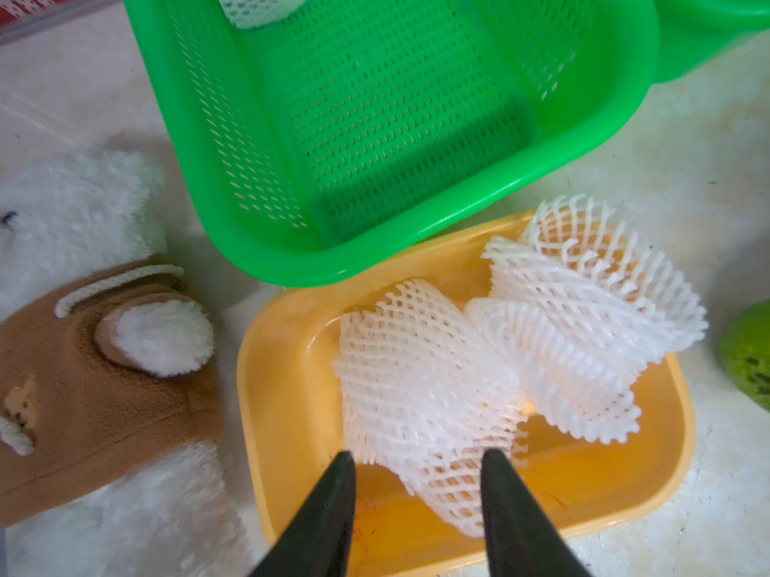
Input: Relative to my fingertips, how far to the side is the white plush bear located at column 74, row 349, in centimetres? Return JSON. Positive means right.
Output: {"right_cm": -18.8}
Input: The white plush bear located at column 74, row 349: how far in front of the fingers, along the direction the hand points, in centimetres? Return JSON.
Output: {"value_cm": 8.2}
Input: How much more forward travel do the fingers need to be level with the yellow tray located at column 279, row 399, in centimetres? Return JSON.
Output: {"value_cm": 10.2}
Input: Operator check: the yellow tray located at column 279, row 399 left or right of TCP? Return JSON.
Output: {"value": "left"}
